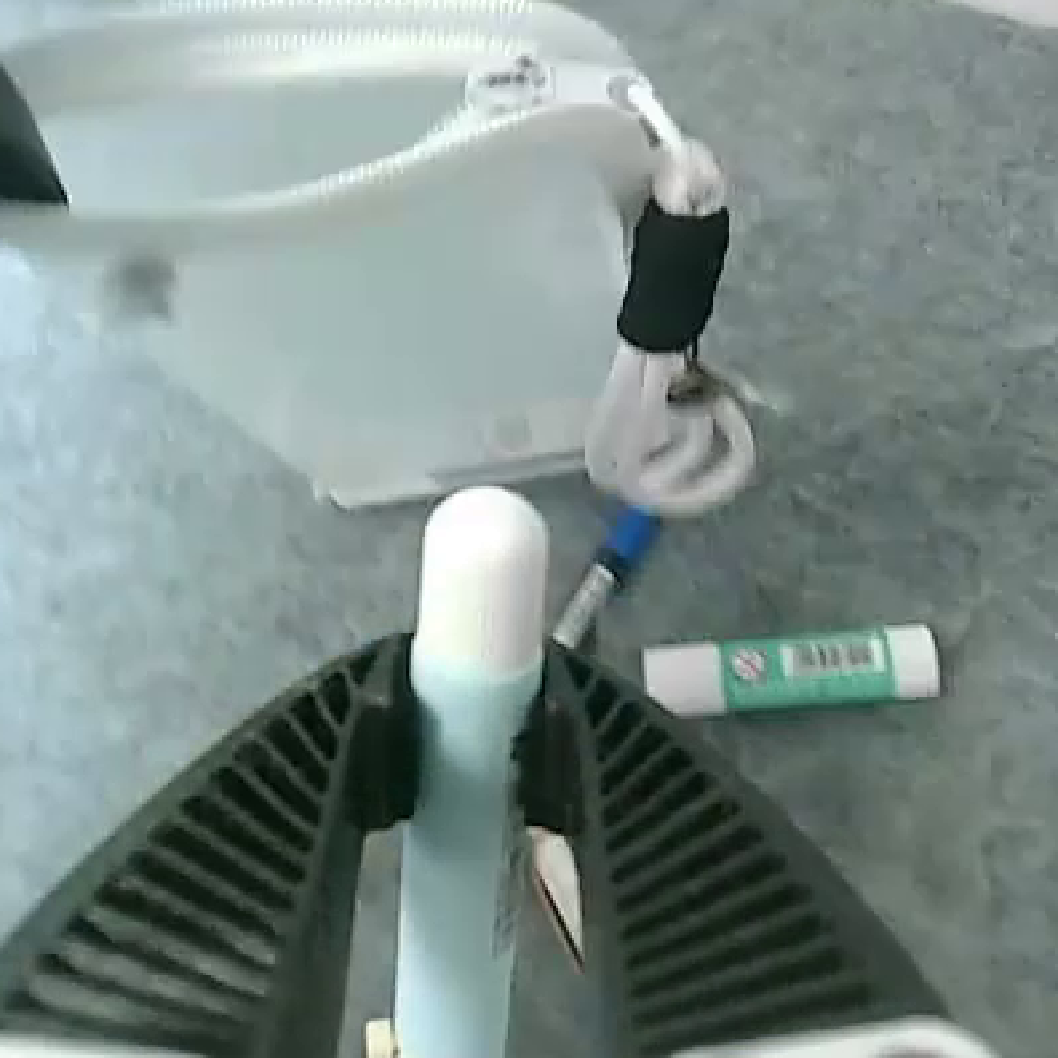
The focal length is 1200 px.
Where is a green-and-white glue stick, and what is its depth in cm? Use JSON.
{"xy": [880, 663], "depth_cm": 32.7}
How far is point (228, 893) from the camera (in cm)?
9.3
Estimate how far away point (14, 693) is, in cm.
38.7
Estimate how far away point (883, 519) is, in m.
0.38
